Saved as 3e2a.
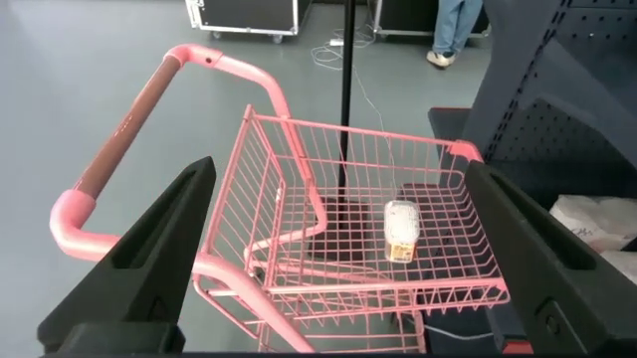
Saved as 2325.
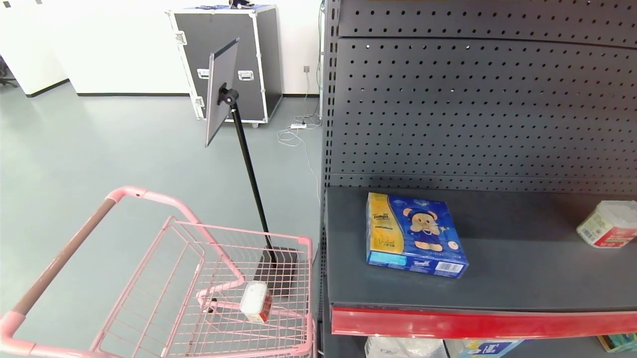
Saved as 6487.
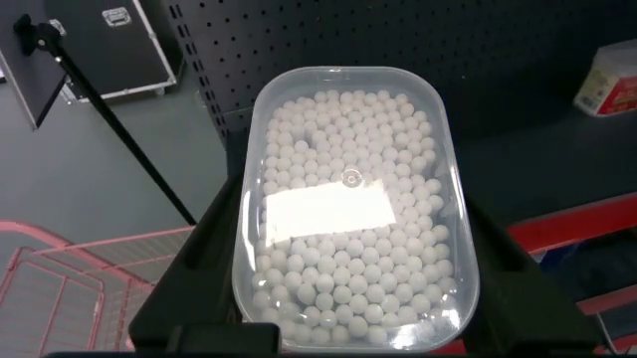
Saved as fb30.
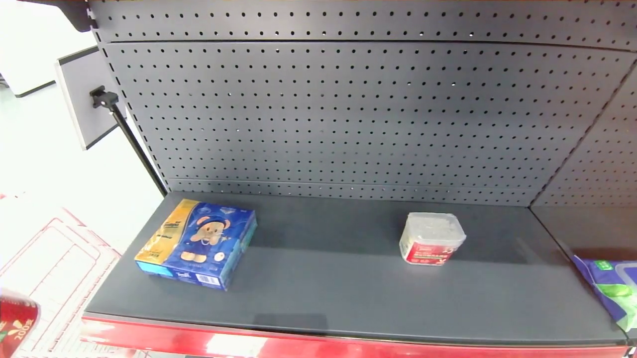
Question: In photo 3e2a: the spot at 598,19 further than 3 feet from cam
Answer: No.

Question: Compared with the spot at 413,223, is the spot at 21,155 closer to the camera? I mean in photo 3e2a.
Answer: No.

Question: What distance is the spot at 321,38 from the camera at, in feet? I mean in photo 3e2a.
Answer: 8.1 feet.

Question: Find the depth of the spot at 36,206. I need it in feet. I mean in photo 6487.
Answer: 6.0 feet.

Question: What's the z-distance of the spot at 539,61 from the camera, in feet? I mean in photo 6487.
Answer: 1.9 feet.

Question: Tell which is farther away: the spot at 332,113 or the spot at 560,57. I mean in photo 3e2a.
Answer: The spot at 332,113.

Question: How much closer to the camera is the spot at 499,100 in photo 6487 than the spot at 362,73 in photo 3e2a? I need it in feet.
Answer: 5.2 feet.

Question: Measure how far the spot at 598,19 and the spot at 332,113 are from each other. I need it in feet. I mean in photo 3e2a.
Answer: 4.8 feet.

